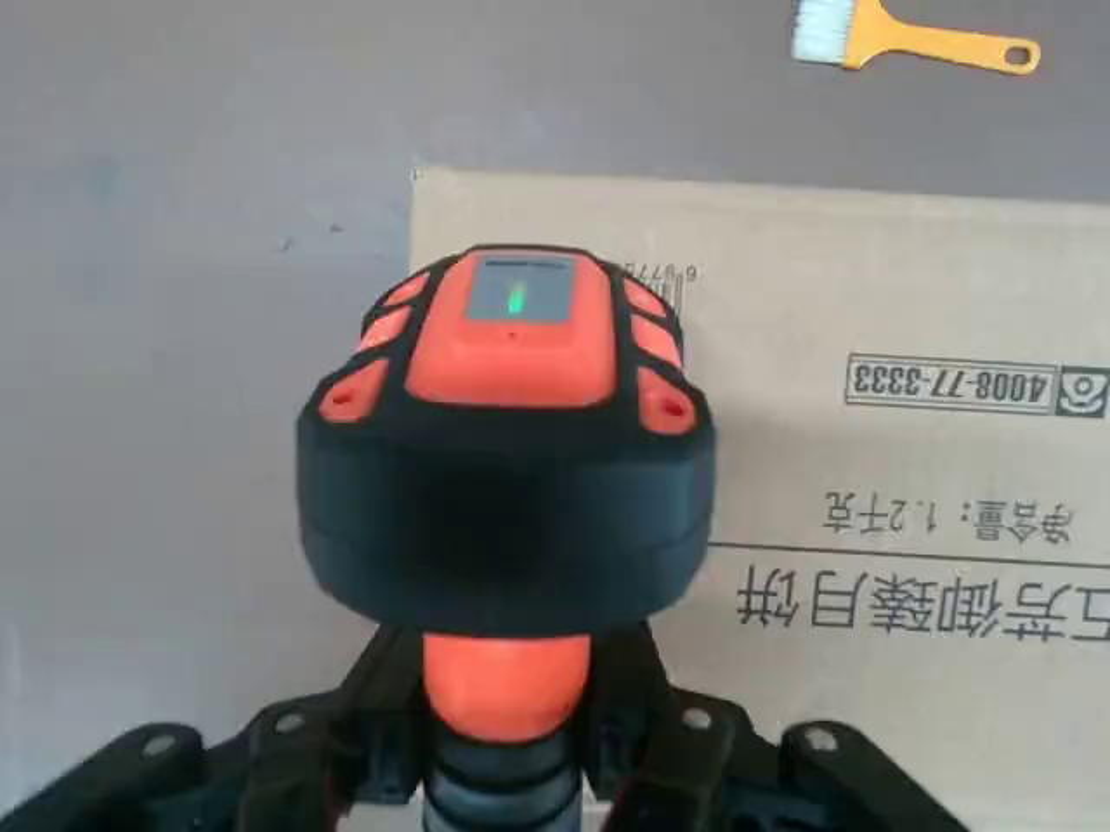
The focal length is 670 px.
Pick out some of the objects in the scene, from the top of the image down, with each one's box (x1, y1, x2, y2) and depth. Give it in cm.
- yellow paint brush: [793, 0, 1041, 75], 39.6 cm
- cardboard box: [411, 170, 1110, 830], 19.8 cm

